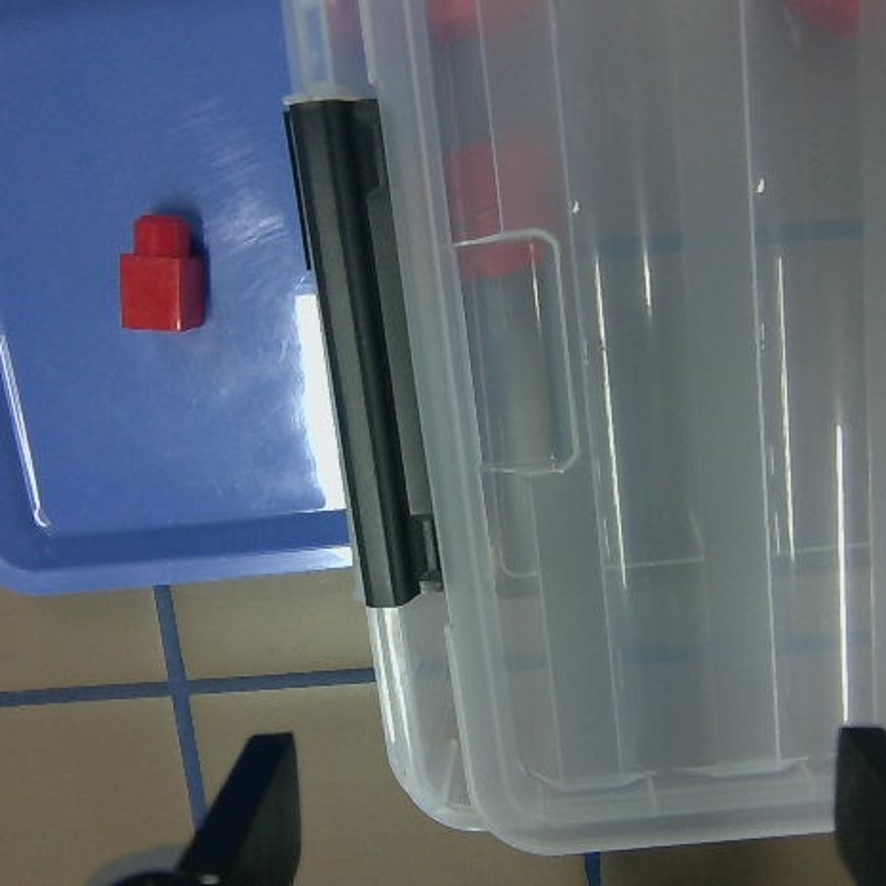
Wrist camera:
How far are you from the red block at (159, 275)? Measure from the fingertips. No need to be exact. The gap is 0.36 m.
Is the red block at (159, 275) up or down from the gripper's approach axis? It's up in the gripper's frame.
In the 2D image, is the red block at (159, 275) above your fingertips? Yes.
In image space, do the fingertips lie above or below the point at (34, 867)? The fingertips appear above the point at (34, 867) in the picture.
